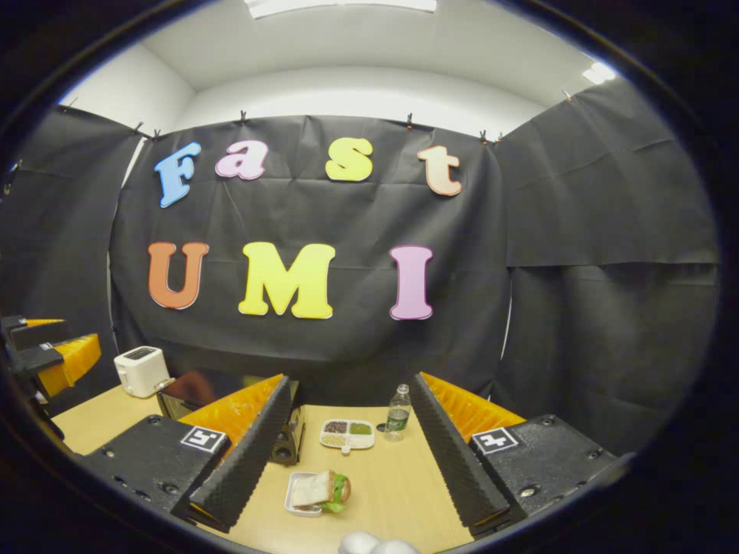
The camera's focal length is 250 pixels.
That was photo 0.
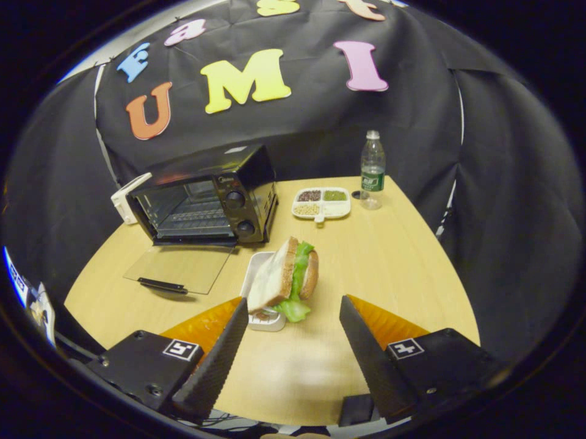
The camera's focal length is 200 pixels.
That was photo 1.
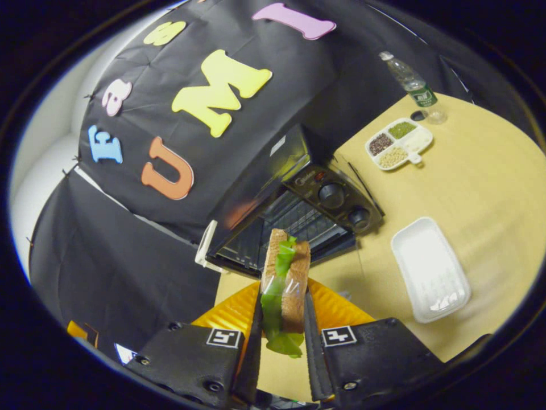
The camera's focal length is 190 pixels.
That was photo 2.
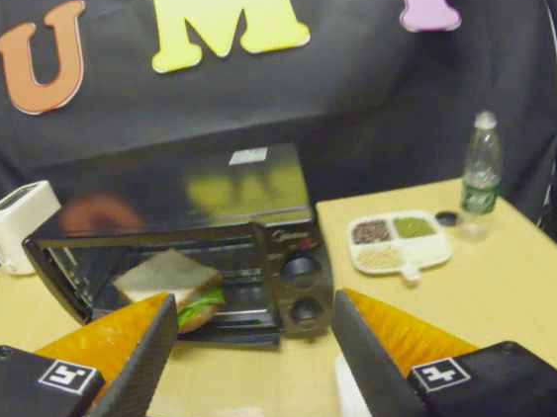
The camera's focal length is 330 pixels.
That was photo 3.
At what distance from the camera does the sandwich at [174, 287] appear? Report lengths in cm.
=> about 38.3 centimetres
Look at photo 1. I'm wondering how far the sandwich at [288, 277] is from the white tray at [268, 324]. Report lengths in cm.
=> about 10.3 centimetres
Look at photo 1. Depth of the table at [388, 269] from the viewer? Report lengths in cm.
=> about 32.8 centimetres
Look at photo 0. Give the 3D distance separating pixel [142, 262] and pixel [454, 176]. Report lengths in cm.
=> about 140.7 centimetres
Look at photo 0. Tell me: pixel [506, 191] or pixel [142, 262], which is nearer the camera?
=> pixel [142, 262]
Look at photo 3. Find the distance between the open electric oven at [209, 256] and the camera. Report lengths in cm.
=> about 46.0 centimetres
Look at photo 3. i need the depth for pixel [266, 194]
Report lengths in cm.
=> about 31.9 centimetres
